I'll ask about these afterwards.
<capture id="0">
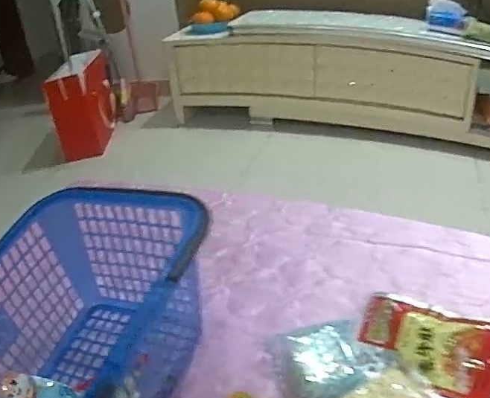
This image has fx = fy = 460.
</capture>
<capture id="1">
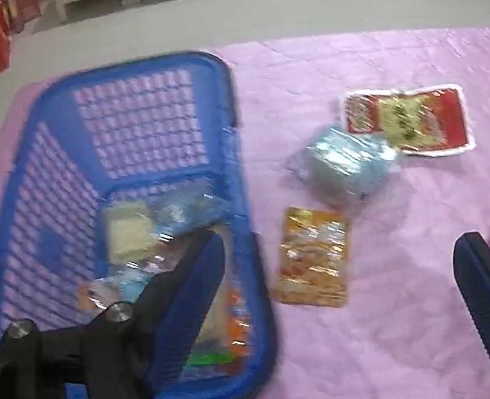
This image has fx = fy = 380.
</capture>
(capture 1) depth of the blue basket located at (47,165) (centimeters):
28
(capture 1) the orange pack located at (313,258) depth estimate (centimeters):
31
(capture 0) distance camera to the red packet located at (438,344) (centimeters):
32
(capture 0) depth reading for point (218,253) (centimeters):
48
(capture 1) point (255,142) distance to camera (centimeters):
39
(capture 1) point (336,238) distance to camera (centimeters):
32
